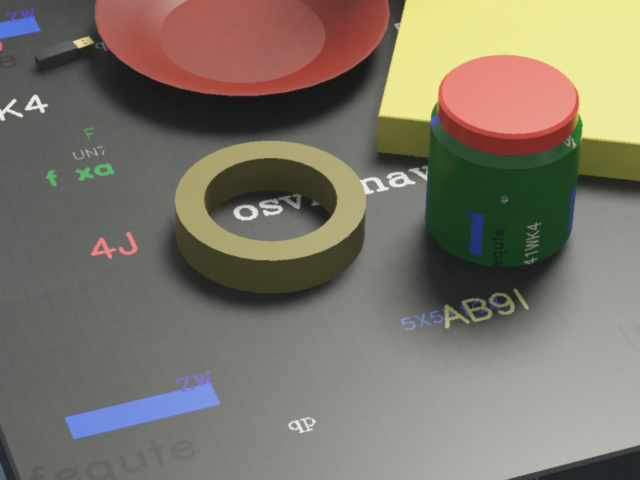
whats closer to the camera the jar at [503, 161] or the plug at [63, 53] The closer one is the jar.
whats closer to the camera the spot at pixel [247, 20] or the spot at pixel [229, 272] The closer one is the spot at pixel [229, 272].
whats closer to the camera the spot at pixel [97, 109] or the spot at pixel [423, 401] The closer one is the spot at pixel [423, 401].
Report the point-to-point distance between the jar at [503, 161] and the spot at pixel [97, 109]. About 29 centimetres.
